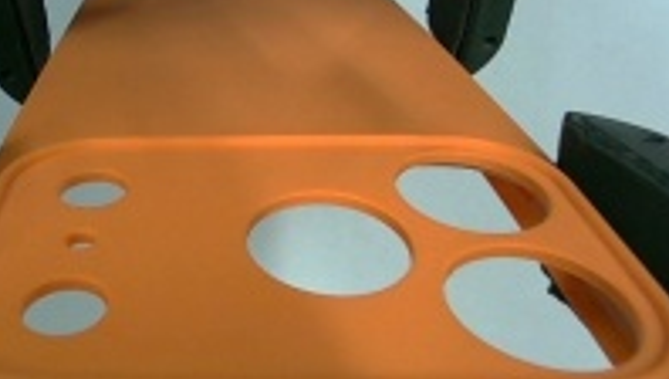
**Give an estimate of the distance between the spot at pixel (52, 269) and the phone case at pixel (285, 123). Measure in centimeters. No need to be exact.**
about 4 cm

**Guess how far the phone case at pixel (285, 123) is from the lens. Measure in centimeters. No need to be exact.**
about 9 cm

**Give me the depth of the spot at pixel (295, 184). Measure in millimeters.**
about 83 mm

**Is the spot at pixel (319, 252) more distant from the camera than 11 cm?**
yep

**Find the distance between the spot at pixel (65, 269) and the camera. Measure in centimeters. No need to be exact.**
about 7 cm

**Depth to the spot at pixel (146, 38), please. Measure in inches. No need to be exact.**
about 5 in

